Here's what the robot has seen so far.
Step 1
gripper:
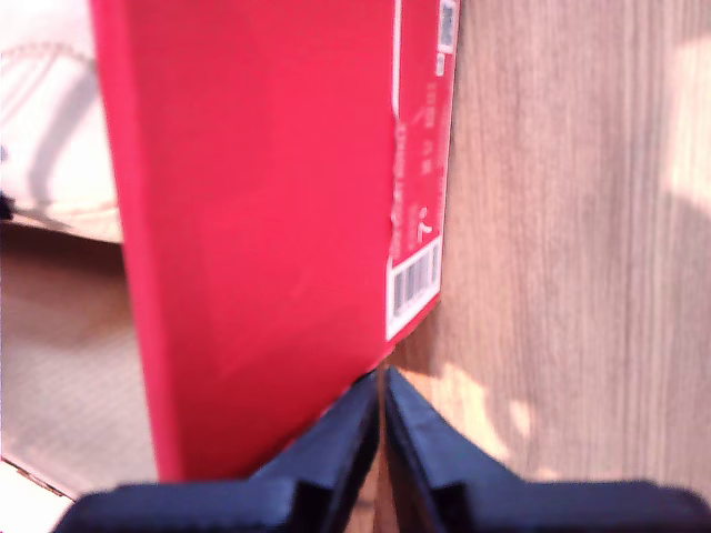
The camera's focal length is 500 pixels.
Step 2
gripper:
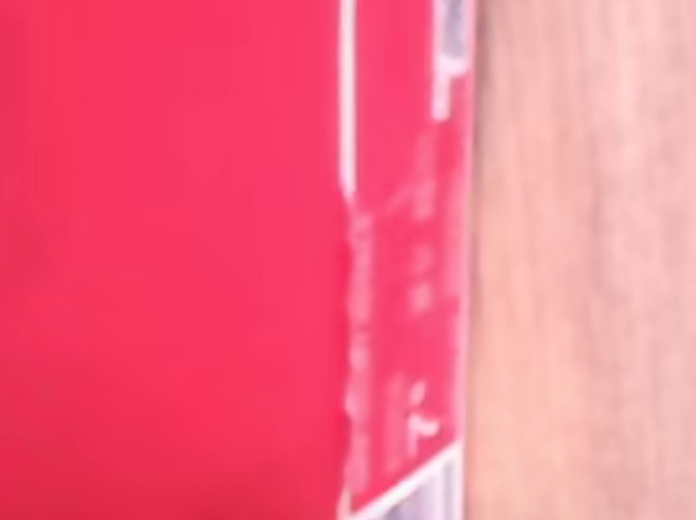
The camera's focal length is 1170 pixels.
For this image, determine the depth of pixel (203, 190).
11 centimetres.

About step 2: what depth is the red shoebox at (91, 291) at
Depth: 10 centimetres.

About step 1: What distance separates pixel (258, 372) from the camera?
That's 9 centimetres.

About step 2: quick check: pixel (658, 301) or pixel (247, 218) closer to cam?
Pixel (247, 218), I think.

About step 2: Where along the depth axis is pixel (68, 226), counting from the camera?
Depth: 9 centimetres.

